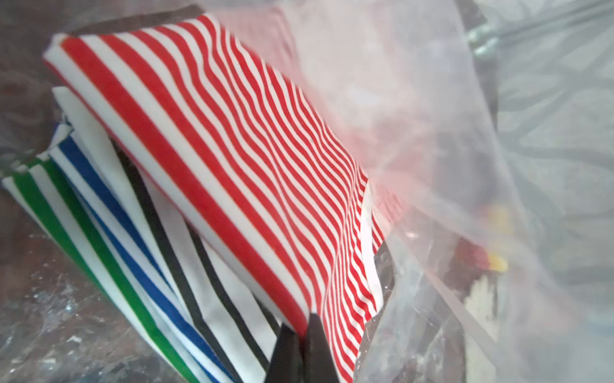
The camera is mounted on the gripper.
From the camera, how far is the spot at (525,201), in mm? 630 mm
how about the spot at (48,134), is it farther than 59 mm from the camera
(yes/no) yes
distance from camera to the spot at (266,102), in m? 0.158 m
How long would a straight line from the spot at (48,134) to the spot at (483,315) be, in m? 0.616 m
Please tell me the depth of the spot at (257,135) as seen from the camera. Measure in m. 0.137 m
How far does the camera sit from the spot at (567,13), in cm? 57.2 cm
